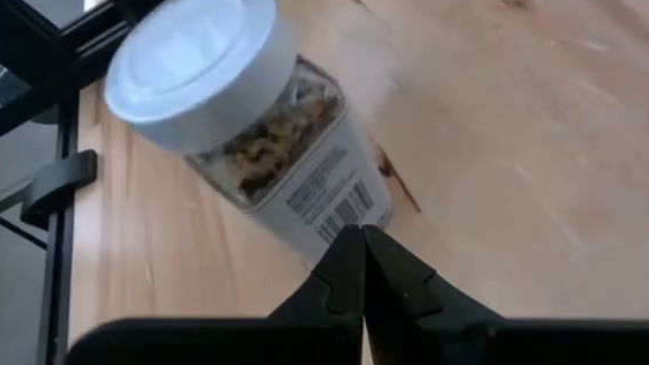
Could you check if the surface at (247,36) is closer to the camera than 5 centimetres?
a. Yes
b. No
b
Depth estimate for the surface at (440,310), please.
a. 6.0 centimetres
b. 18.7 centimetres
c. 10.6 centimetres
a
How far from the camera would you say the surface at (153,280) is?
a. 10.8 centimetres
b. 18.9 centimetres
b
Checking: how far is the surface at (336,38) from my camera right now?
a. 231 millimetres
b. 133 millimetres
a
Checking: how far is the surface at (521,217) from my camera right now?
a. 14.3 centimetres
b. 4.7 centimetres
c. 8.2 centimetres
a
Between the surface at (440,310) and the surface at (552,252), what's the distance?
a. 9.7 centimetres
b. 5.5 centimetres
a
